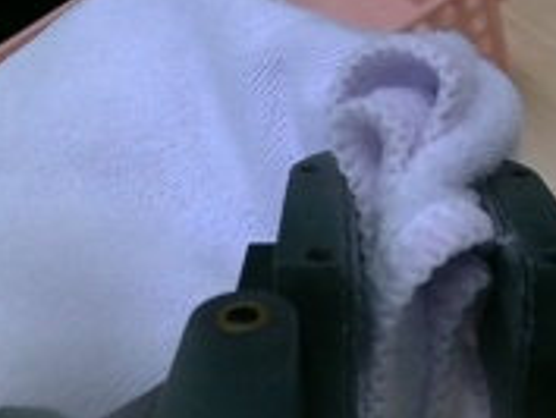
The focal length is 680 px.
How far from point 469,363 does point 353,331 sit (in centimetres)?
2.2

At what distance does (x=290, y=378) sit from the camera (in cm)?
6.2

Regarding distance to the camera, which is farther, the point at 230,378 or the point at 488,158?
the point at 488,158

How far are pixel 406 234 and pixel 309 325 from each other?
0.018m

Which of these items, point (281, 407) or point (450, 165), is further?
point (450, 165)

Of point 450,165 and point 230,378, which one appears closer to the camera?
point 230,378

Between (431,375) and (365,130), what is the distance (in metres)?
0.035

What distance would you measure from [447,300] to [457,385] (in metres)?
0.013

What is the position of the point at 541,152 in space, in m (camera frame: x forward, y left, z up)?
(0.323, -0.130, 0.028)

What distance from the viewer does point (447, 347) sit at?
89mm

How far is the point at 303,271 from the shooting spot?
7.5 centimetres

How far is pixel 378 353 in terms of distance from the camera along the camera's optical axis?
86 mm

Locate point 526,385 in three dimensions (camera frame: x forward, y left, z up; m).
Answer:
(0.076, -0.028, -0.020)

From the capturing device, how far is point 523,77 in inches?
14.03

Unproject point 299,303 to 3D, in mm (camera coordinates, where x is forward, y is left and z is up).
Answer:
(76, -3, -10)

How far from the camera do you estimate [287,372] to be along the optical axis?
0.206 ft

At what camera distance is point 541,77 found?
351 mm

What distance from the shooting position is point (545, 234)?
7.8 centimetres

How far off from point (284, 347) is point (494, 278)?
1.26 inches

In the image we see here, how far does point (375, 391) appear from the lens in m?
0.087
